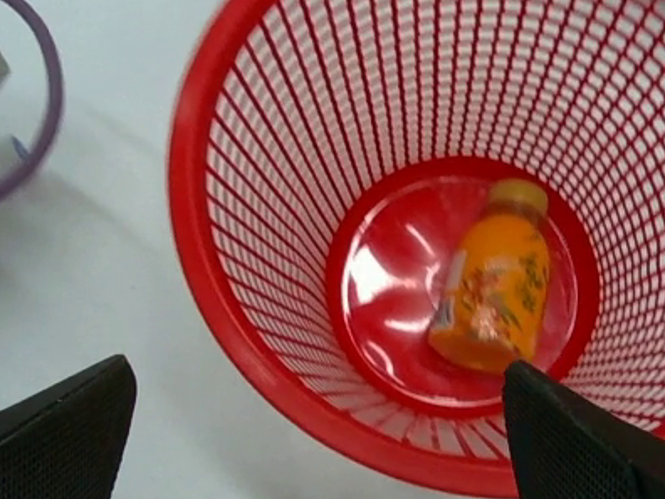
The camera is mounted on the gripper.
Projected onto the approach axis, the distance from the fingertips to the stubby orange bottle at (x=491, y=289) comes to 15.6 centimeters.
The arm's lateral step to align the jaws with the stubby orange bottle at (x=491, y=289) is 8.7 centimeters to the right.
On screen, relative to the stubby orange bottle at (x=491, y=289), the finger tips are lower.
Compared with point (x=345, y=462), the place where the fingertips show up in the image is higher.
